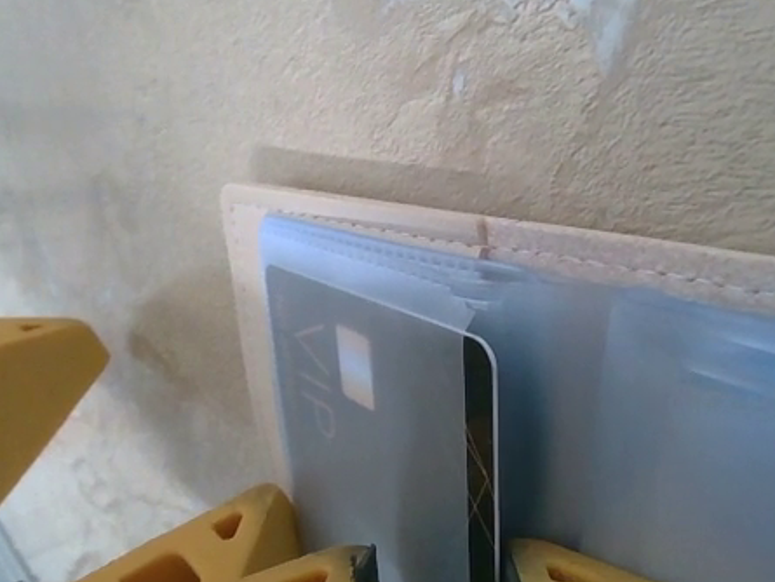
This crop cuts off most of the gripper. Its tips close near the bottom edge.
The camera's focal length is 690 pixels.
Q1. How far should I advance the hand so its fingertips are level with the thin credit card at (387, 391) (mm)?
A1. 18 millimetres

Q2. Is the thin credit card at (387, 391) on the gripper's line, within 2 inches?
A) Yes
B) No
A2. A)

